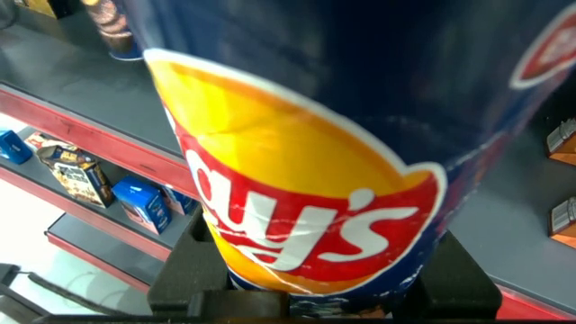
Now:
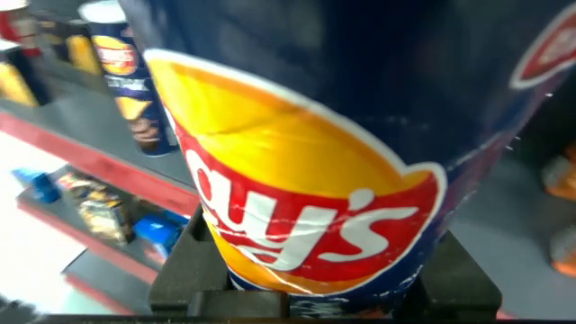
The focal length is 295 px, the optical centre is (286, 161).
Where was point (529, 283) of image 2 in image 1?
[527, 255]
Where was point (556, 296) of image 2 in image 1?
[553, 268]
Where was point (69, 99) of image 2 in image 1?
[21, 46]
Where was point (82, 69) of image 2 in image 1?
[36, 10]
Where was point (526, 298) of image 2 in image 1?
[522, 271]
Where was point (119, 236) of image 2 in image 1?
[98, 198]
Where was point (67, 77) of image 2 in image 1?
[16, 19]
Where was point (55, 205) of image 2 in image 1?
[25, 167]
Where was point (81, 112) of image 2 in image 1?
[37, 63]
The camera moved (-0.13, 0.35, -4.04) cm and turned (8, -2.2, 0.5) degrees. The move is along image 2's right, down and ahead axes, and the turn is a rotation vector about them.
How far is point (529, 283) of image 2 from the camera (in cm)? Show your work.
Match in image 1: (527, 255)
Lens distortion: small
With the camera's turn undone = (527, 255) rotated by (-8, 2.2, -0.5) degrees = (563, 305)
Shift in x = 563 - 529 = 34 px
Pixels from centre = 563 - 286 = 277 px
Depth = (focal length * move right - pixels from centre * move ahead) / shift = (295 * (-0.13) - 277 * (-4.04)) / 34 = (-38.35 - (-1119.08)) / 34 = 1080.73 / 34 = 31.8 cm
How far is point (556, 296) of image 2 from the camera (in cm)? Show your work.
Match in image 1: (553, 268)
Lens distortion: small
With the camera's turn undone = (553, 268) rotated by (-8, 2.2, -0.5) degrees = (594, 320)
Shift in x = 594 - 556 = 38 px
Pixels from centre = 594 - 286 = 308 px
Depth = (focal length * move right - pixels from centre * move ahead) / shift = (295 * (-0.13) - 308 * (-4.04)) / 38 = (-38.35 - (-1244.32)) / 38 = 1205.97 / 38 = 31.7 cm
